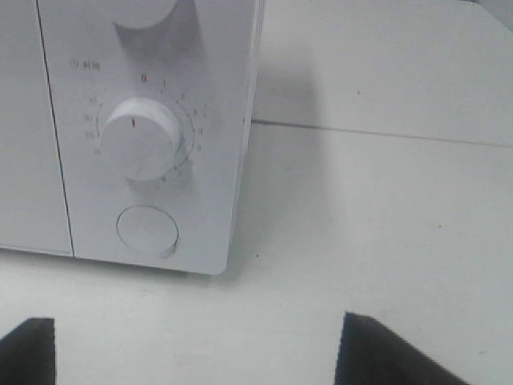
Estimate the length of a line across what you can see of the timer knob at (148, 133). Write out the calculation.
True span ≈ 3.7 cm
Endpoints: (120, 170), (168, 109)
Apparent span = √((168 − 120)² + (170 − 109)²) = 78 px
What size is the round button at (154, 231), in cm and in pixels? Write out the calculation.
True span ≈ 3.5 cm
Endpoints: (117, 222), (177, 237)
Apparent span = √((177 − 117)² + (237 − 222)²) = 62 px
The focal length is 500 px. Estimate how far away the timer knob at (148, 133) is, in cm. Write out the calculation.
Depth = focal length × true span / apparent span = 500 × 3.7 / 78 = 23.7 cm
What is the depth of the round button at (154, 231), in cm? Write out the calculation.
Depth = focal length × true span / apparent span = 500 × 3.5 / 62 = 28.2 cm
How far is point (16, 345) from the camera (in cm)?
9.9
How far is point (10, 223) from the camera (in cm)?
30.1
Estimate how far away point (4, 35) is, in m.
0.231
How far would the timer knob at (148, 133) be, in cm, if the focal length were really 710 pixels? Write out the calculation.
Depth = focal length × true span / apparent span = 710 × 3.7 / 78 = 33.7 cm
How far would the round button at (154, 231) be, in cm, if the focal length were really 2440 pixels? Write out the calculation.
Depth = focal length × true span / apparent span = 2440 × 3.5 / 62 = 137.7 cm
